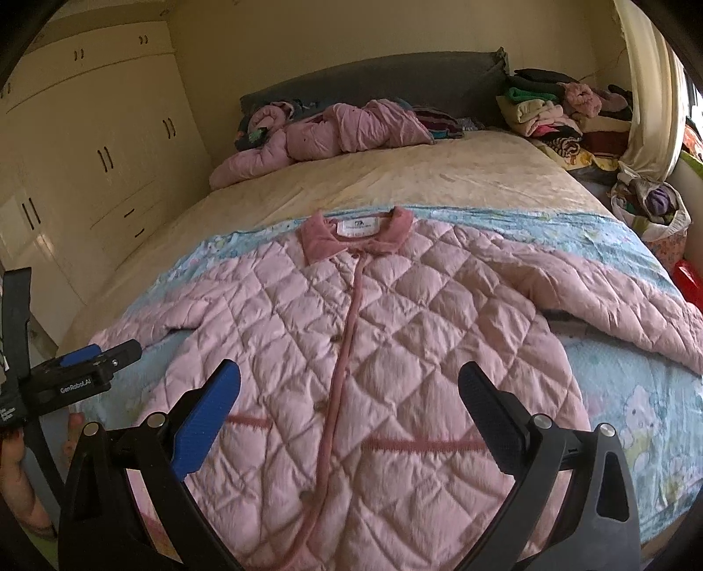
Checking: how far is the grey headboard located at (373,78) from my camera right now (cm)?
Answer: The estimated depth of the grey headboard located at (373,78) from the camera is 152.4 centimeters.
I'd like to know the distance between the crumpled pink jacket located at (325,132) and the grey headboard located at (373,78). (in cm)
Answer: Going straight from the crumpled pink jacket located at (325,132) to the grey headboard located at (373,78) covers 79.6 centimeters.
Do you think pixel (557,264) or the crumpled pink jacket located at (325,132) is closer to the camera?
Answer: Of pixel (557,264) and the crumpled pink jacket located at (325,132), the camera is closer to pixel (557,264).
